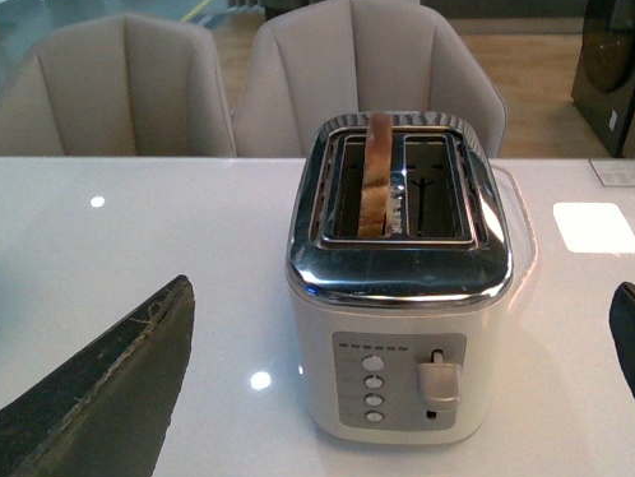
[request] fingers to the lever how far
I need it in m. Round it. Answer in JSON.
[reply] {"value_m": 0.25}
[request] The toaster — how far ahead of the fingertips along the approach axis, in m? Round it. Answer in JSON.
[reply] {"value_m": 0.15}
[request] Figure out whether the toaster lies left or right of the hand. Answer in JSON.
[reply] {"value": "right"}
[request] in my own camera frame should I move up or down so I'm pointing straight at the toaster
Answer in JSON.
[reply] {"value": "down"}
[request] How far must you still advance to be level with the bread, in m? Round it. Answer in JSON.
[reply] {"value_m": 0.29}
